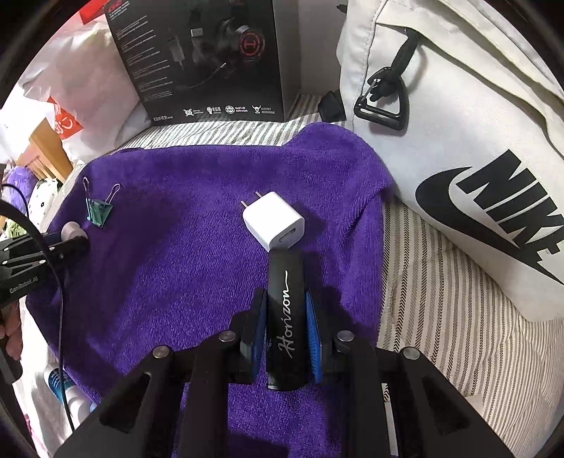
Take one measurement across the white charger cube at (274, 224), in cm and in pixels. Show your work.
Physical size ~ 3.7 cm
Edges: (251, 203), (294, 243)
Size in the image = sqrt((294 - 251)**2 + (243 - 203)**2) = 59 px
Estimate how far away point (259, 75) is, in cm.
17.2
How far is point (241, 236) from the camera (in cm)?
14.9
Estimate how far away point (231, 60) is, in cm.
15.7
